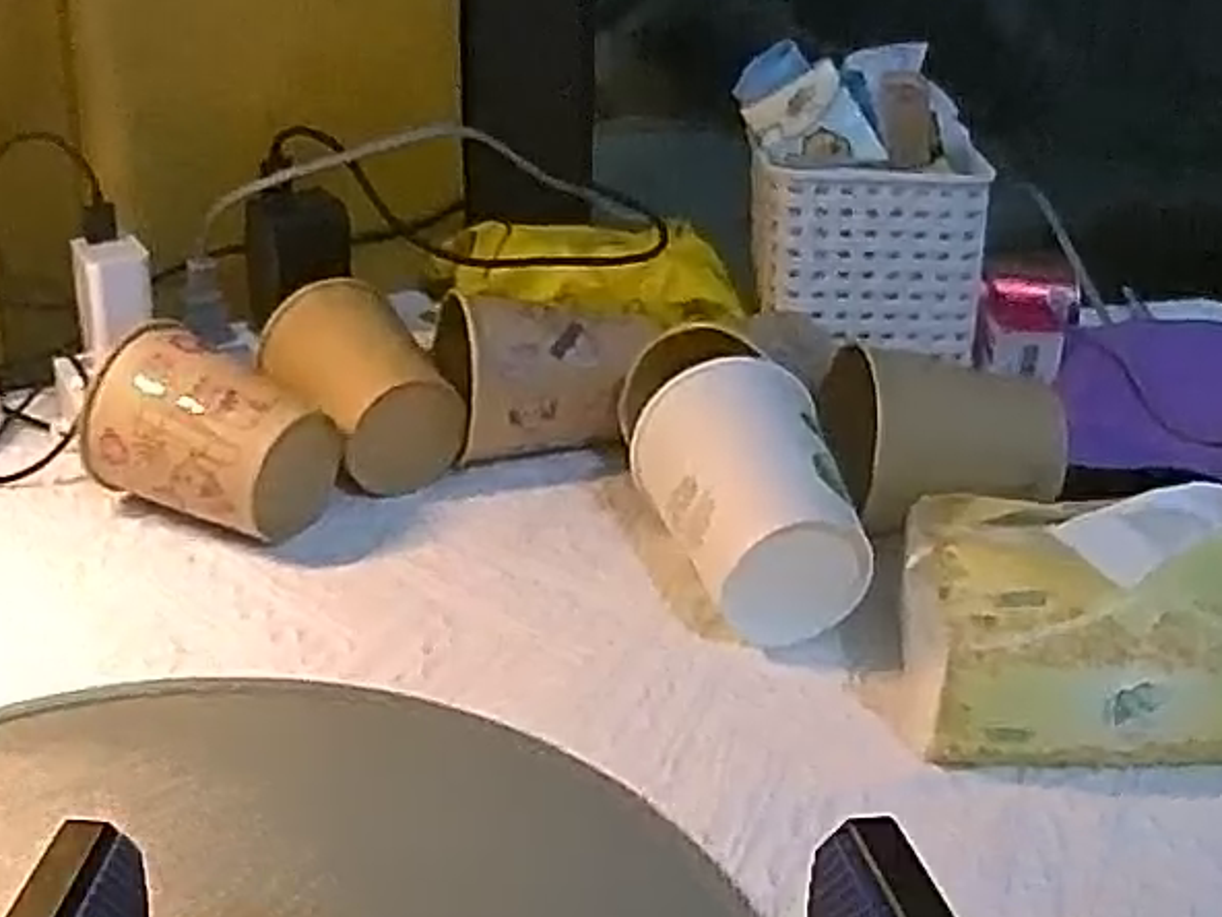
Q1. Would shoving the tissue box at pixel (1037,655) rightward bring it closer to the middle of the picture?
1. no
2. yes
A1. 1.

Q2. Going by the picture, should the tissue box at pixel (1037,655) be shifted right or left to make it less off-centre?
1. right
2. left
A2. 2.

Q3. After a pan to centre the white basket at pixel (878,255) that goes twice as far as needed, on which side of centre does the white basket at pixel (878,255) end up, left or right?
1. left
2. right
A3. 1.

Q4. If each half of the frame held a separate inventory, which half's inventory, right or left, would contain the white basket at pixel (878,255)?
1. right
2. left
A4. 1.

